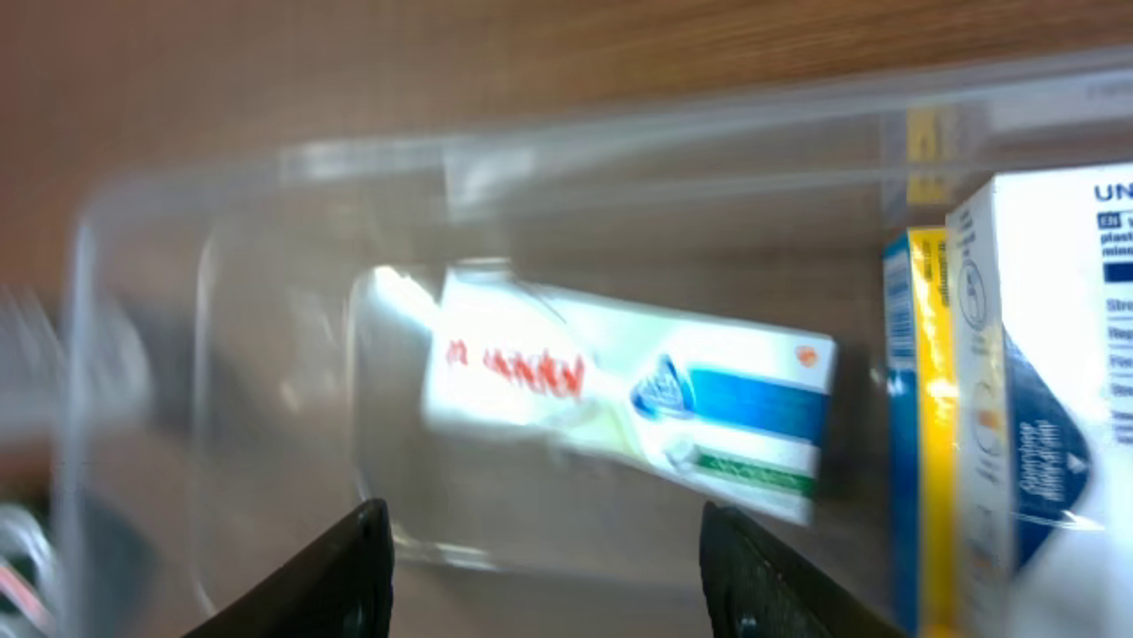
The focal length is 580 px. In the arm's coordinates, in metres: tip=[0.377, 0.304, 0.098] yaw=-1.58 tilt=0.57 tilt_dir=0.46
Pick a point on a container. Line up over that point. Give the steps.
Container: at (717, 206)
Spot straight below the gripper: (632, 457)
Error right in the image ≈ 0.024 m
Error up in the image ≈ 0.079 m
Image right, in the arm's axes = (cos(yaw), sin(yaw)) = (cos(-1.58), sin(-1.58)) = (-0.009, -1.000)
Image up, in the arm's axes = (-sin(yaw), cos(yaw)) = (1.000, -0.009)
Move = error right × image right + error up × image up = 0.024 × (-0.009, -1.000) + 0.079 × (1.000, -0.009) = (0.079, -0.025) m
Target = tip + move = (0.377, 0.304) + (0.079, -0.025) = (0.456, 0.279) m
Distance to move = √(0.079² + (-0.025)²) = 0.083 m
Lined up already (within 0.02 m)? 0.083 ≥ 0.02, so no
